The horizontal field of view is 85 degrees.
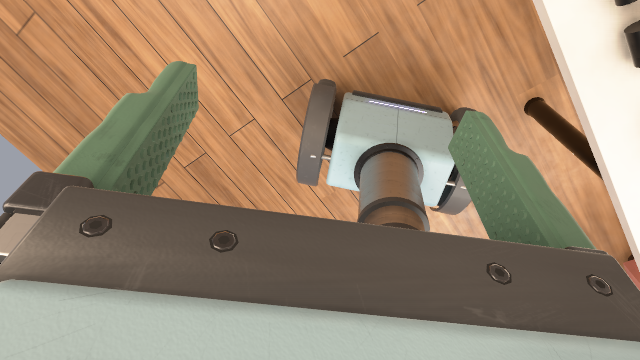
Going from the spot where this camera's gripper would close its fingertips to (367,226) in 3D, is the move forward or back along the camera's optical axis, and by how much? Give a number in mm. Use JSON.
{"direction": "back", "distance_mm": 81}

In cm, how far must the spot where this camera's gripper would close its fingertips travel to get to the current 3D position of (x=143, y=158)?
7.9

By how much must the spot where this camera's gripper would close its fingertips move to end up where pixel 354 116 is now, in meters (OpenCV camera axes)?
(0.096, -0.157, 0.889)

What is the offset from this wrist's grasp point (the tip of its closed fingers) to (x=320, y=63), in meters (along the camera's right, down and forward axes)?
(-0.003, -0.381, 1.097)

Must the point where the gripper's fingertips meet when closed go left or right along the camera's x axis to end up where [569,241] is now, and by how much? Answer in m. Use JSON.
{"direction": "right", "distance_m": 0.062}

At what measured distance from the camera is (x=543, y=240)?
0.096m

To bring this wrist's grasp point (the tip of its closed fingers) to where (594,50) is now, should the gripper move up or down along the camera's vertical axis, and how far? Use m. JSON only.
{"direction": "up", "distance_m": 0.148}

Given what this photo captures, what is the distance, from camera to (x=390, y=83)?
1252 mm

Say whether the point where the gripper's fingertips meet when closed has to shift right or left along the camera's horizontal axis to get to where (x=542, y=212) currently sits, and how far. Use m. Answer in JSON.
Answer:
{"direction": "right", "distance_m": 0.060}

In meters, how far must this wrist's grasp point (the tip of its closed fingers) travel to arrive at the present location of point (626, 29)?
0.527

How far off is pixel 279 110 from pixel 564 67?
991mm

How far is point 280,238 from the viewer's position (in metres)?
0.063

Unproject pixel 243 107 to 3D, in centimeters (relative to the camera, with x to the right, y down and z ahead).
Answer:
(-29.7, -28.1, 136.9)

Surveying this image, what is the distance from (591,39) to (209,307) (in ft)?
2.007

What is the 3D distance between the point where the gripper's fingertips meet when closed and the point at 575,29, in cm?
50.0

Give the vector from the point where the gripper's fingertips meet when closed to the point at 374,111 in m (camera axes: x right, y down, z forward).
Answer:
(0.159, -0.176, 0.913)

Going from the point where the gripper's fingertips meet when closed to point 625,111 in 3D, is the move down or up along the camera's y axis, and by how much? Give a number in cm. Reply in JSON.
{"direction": "up", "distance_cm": 7.1}

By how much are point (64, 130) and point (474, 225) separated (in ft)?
5.963

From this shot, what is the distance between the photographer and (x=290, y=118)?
53.87 inches

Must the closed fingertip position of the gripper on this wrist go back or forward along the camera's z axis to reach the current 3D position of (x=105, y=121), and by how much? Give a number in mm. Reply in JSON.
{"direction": "back", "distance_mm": 50}
